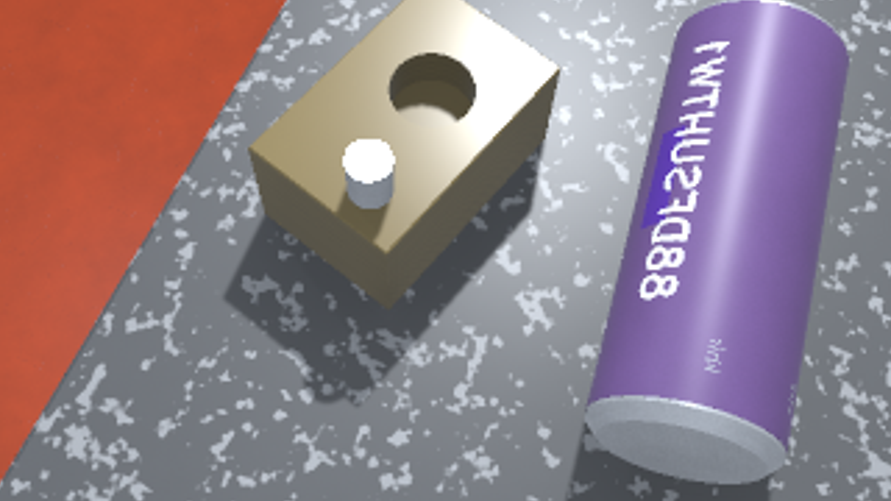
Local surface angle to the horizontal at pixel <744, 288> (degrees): 8
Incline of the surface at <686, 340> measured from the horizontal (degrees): 18
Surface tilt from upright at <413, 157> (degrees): 90
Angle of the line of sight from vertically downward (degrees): 24
